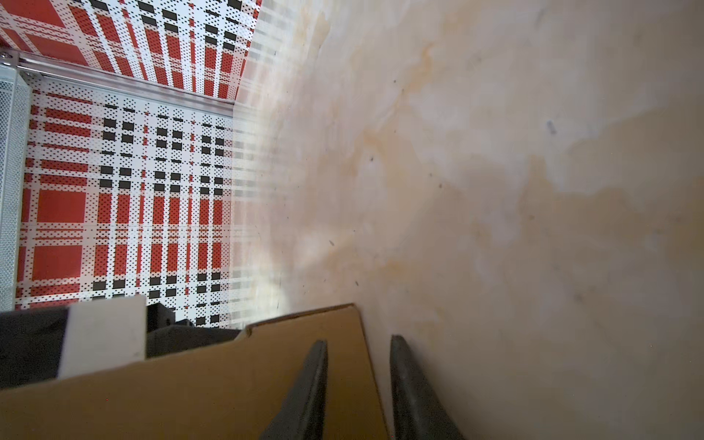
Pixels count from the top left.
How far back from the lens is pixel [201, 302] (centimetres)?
68.1 cm
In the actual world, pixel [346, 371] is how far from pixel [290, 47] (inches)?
10.2 in
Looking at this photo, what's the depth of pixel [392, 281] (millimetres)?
102 mm
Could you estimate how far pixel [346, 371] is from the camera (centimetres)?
10.3 cm
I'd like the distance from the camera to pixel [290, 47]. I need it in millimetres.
237 mm
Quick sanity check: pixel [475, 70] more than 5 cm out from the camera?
yep
